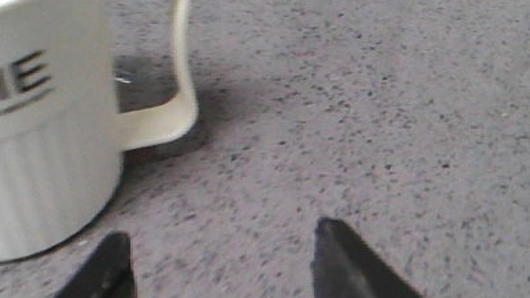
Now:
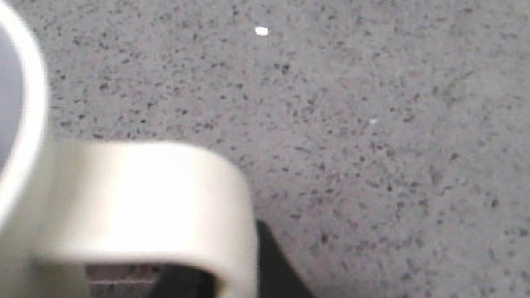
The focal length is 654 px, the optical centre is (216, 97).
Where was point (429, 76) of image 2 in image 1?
out of view
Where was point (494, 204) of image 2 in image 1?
[359, 35]
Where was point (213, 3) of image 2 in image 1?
out of view
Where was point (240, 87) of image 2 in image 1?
out of view
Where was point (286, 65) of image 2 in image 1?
out of view
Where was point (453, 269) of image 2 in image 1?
[329, 63]
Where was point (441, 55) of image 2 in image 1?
out of view
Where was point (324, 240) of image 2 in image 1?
[258, 51]
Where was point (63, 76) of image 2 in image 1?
out of view
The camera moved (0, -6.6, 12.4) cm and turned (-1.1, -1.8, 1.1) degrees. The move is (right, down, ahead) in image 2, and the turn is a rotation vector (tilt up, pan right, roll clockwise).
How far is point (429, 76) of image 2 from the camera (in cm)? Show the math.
In image 1: out of view, so can't triangulate
Estimated depth ~ 22.2 cm
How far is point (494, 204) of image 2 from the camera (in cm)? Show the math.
In image 1: (359, 35)
Lens distortion: small
With the camera's turn undone = (359, 35) rotated by (1.1, 1.8, -1.1) degrees = (380, 19)
Parallax in y = 19 - 204 = -185 px
Pixels from centre = 19 - 97 = -78 px
Depth = (focal length * move down - pixels from centre * move ahead) / parallax = (654 * (-6.6) - (-78) * 12.4) / (-185) = (-4316.4 - (-967.2)) / (-185) = -3349.2 / (-185) = 18.1 cm
